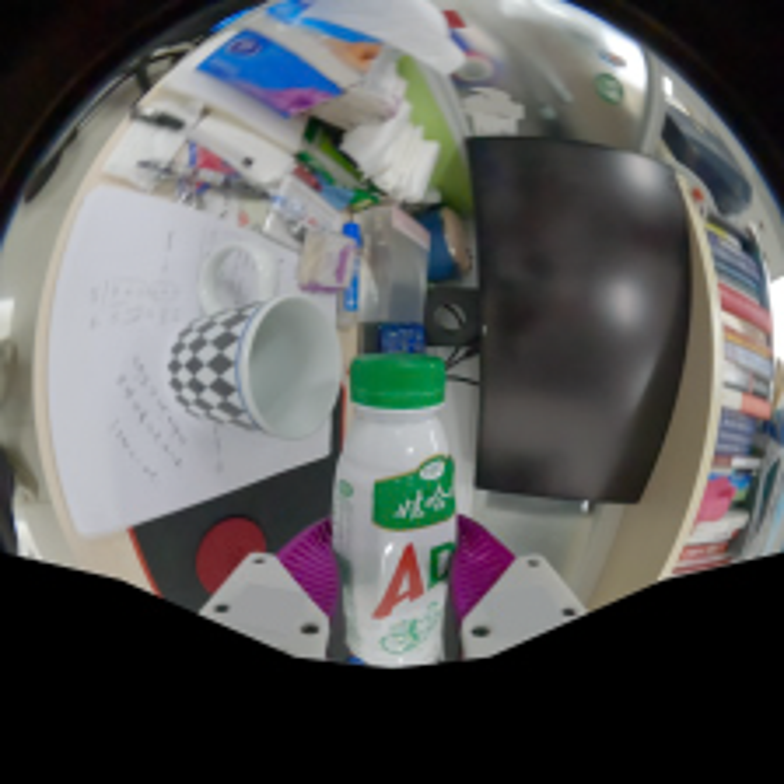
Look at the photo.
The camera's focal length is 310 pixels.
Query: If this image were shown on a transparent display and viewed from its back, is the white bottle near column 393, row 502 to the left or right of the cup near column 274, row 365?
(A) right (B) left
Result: B
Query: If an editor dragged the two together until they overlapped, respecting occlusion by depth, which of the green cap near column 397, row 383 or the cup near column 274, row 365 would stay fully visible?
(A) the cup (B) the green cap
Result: B
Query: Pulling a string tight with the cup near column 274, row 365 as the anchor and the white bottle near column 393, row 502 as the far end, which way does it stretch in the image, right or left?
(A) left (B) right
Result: B
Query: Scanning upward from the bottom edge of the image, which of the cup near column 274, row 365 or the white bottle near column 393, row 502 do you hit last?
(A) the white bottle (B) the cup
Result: B
